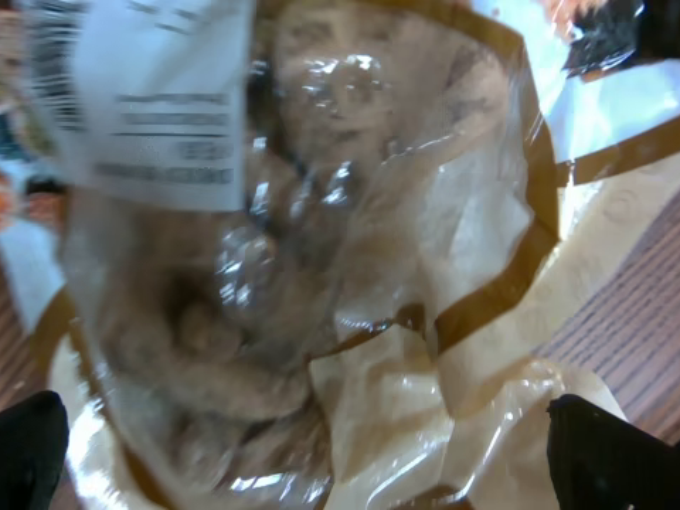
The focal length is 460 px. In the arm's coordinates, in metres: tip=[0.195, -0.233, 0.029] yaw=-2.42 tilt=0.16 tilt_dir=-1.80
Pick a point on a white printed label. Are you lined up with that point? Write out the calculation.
White printed label: pixel (162, 48)
Where the gripper would land: (294, 394)
Error right in the picture ≈ -0.021 m
Error up in the picture ≈ 0.069 m
Picture right, in the arm's axes = (cos(yaw), sin(yaw)) = (cos(-2.42), sin(-2.42)) = (-0.751, -0.661)
Picture up, in the arm's axes = (-sin(yaw), cos(yaw)) = (0.661, -0.751)
Move = error right · picture right + error up · picture up = -0.021 · (-0.751, -0.661) + 0.069 · (0.661, -0.751) = (0.061, -0.038) m
Goal = tip + move = (0.195, -0.233) + (0.061, -0.038) = (0.256, -0.271) m
Distance to move = √(0.061² + (-0.038)²) = 0.072 m
Lined up (within 0.02 m)? 0.072 ≥ 0.02, so no
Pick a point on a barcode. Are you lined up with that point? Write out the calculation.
Barcode: pixel (48, 37)
Where the gripper would land: (294, 394)
Error right in the picture ≈ -0.041 m
Error up in the picture ≈ 0.072 m
Picture right, in the arm's axes = (cos(yaw), sin(yaw)) = (cos(-2.42), sin(-2.42)) = (-0.751, -0.661)
Picture up, in the arm's axes = (-sin(yaw), cos(yaw)) = (0.661, -0.751)
Move = error right · picture right + error up · picture up = -0.041 · (-0.751, -0.661) + 0.072 · (0.661, -0.751) = (0.078, -0.027) m
Goal = tip + move = (0.195, -0.233) + (0.078, -0.027) = (0.273, -0.260) m
Distance to move = √(0.078² + (-0.027)²) = 0.083 m
Lined up (within 0.02 m)? 0.083 ≥ 0.02, so no
